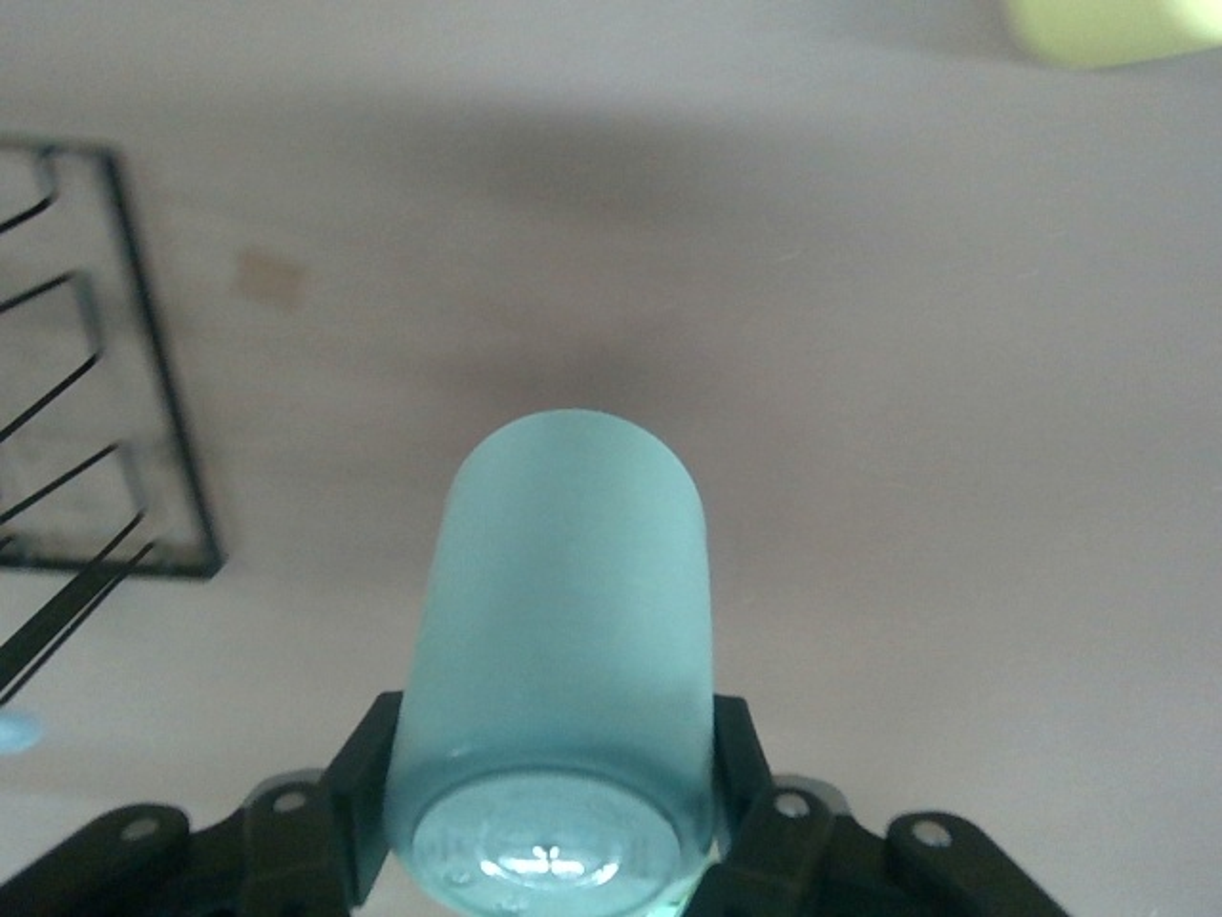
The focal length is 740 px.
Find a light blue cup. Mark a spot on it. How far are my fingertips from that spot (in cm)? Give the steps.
Where the fingertips would meet: pixel (567, 730), depth ~ 16.4 cm
Light blue cup: pixel (548, 793), depth ~ 11.0 cm
Forward = object depth - fingertip depth = 11.0 - 16.4 = -5.4 cm
Right of the fingertips ~ 0.1 cm
Down from the fingertips ~ -1.0 cm
Distance = sqrt(forward**2 + right**2 + down**2) = sqrt((-5.4)**2 + 0.1**2 + (-1.0)**2) = 5.5 cm
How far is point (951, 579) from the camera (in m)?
0.421
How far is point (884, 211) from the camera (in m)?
0.320
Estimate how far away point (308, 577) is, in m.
0.426
